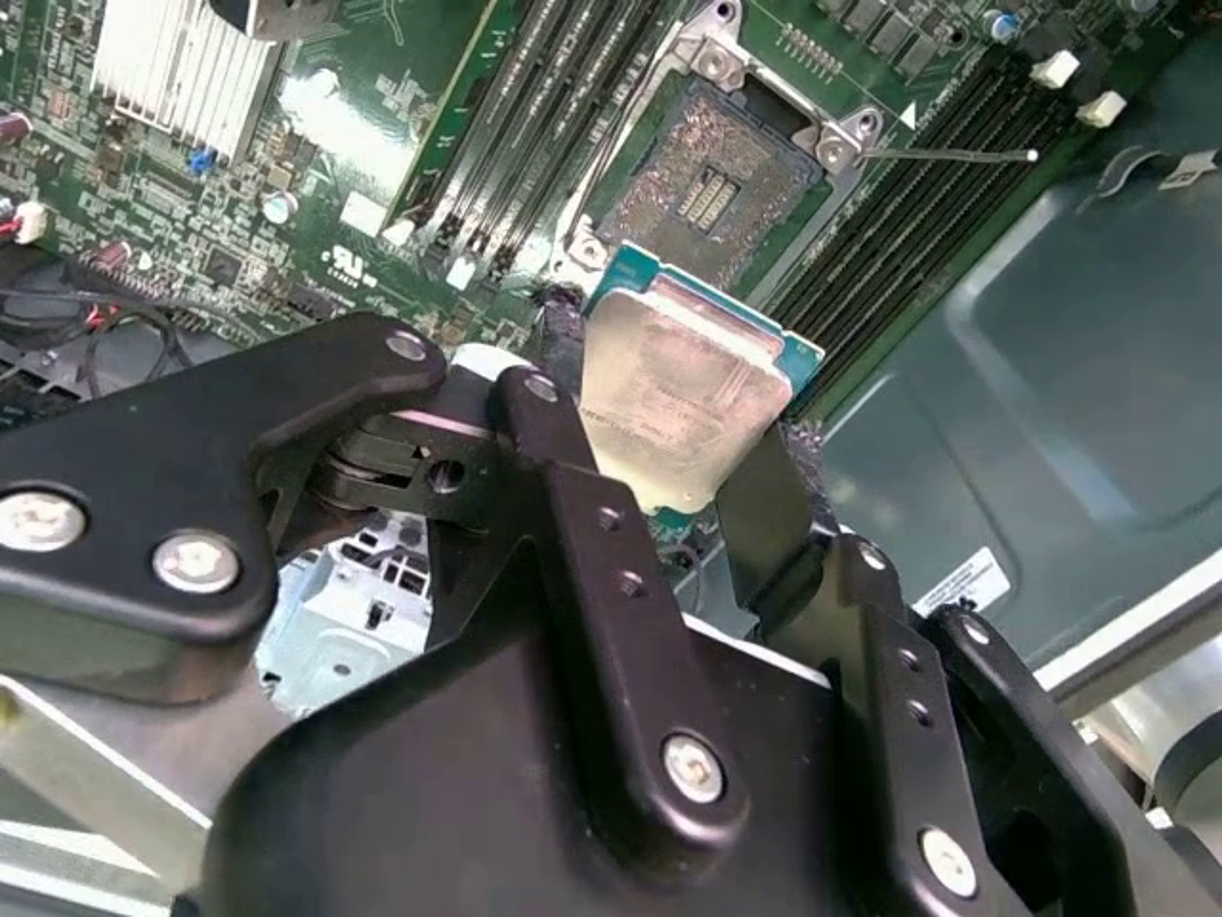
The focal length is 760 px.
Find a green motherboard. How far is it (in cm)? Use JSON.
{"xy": [443, 157], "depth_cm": 23.2}
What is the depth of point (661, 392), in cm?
14.6
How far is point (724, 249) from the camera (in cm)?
25.8
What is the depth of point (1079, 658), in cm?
15.6
